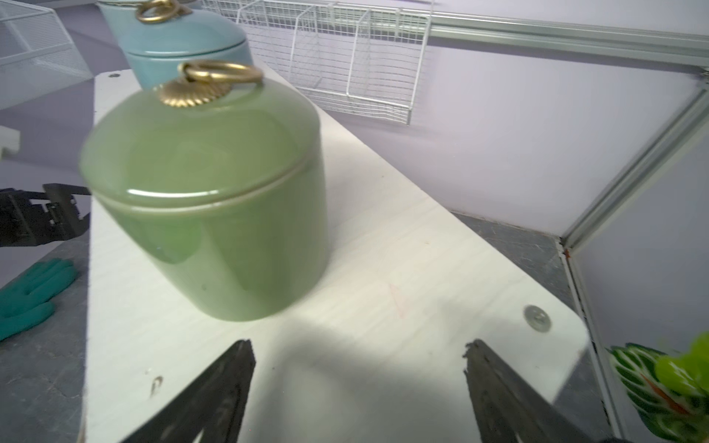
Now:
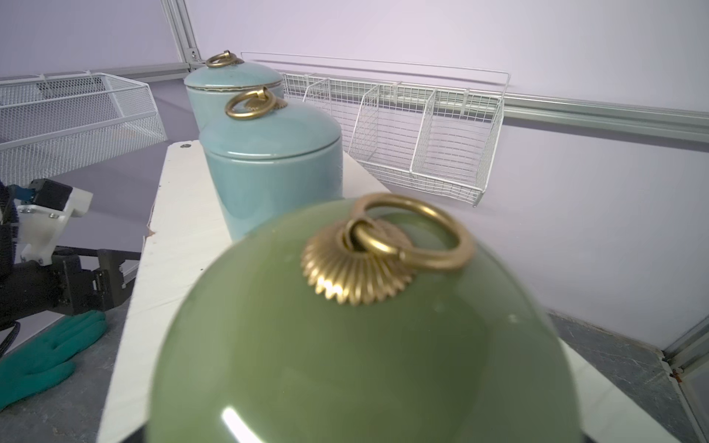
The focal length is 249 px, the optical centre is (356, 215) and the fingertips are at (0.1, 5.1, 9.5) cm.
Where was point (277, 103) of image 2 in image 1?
[182, 9]
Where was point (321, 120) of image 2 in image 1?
[225, 25]
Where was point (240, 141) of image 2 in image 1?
[154, 41]
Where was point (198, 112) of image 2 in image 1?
[117, 30]
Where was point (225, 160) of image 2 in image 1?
[144, 59]
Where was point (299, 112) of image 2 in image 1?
[204, 18]
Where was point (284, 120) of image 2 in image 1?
[190, 24]
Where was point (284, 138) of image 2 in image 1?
[192, 38]
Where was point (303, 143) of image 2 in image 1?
[210, 42]
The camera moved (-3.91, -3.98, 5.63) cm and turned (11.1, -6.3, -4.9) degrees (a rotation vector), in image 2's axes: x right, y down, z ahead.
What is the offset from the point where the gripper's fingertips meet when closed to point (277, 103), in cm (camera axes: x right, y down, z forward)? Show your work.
In image 1: (182, 9)
Lens distortion: small, but non-square pixels can throw off triangulation
Depth by eye ≈ 13.0 cm
Right of the camera ≈ -4.1 cm
Down from the camera ≈ -5.5 cm
From the fingertips = (right, down, depth) - fingertips = (-4.1, -5.5, 13.0) - (0.1, 5.1, 9.5) = (-4.2, -10.6, 3.5) cm
Between the fingers? no
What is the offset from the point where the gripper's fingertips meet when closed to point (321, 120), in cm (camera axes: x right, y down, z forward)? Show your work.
In image 1: (225, 25)
Lens distortion: small, but non-square pixels can throw off triangulation
Depth by eye ≈ 13.4 cm
Right of the camera ≈ -1.9 cm
Down from the camera ≈ -4.8 cm
From the fingertips = (right, down, depth) - fingertips = (-1.9, -4.8, 13.4) - (0.1, 5.1, 9.5) = (-2.0, -9.9, 3.9) cm
Between the fingers? no
